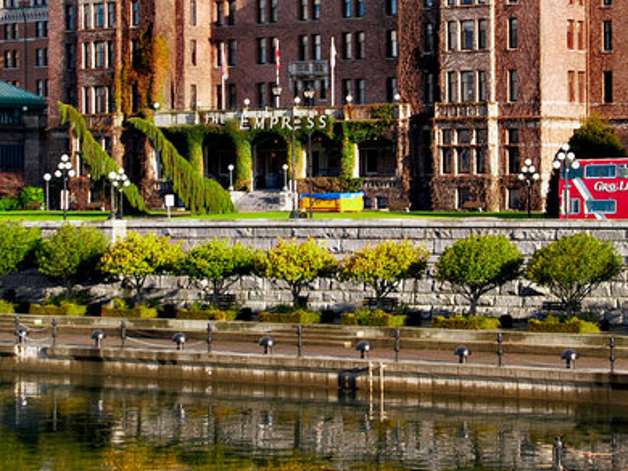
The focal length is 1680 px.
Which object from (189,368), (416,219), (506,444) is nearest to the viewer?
(506,444)

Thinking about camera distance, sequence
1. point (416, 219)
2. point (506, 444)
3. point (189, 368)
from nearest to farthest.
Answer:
point (506, 444) → point (189, 368) → point (416, 219)

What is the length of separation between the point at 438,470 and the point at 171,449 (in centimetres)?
860

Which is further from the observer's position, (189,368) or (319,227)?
(319,227)

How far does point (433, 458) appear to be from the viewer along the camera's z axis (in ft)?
151

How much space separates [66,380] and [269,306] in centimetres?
1297

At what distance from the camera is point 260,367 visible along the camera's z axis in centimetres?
5917

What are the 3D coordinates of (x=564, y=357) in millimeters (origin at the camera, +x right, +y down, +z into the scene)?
(7961, 3896, 53472)

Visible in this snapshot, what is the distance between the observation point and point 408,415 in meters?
52.7

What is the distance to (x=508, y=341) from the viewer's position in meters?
60.6

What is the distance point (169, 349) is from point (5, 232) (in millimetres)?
17647

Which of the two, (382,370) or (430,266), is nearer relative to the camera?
(382,370)

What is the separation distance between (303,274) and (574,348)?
1459cm

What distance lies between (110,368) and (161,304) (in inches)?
513

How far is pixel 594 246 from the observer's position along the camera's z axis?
63.1 m

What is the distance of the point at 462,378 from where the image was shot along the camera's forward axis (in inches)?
2144

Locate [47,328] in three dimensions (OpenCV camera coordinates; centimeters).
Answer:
(-1111, 388, 7129)

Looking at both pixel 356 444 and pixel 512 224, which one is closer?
pixel 356 444

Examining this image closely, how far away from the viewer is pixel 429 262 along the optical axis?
69292mm

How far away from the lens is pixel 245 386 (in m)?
58.8

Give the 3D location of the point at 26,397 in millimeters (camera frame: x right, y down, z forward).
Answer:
(-9971, 5636, 59476)

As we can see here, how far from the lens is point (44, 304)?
249 ft

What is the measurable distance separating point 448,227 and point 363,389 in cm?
1485
